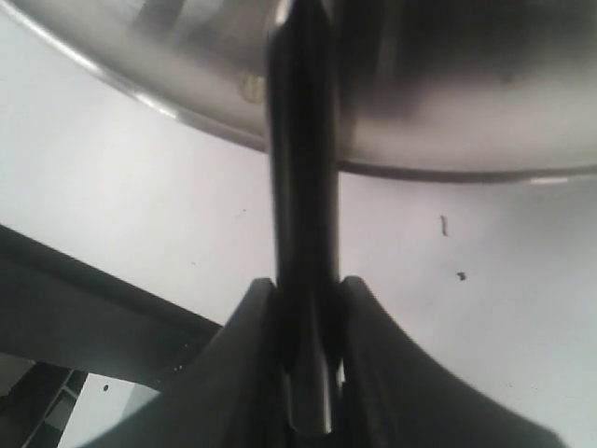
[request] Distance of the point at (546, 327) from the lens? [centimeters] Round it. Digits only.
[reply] 14
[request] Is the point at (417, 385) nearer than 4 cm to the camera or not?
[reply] No.
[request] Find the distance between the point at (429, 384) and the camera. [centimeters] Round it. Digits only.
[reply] 7
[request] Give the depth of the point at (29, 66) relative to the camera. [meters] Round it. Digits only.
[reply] 0.13
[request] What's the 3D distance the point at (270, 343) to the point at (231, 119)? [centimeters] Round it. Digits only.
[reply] 6
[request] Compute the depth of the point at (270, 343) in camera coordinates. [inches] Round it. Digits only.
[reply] 3
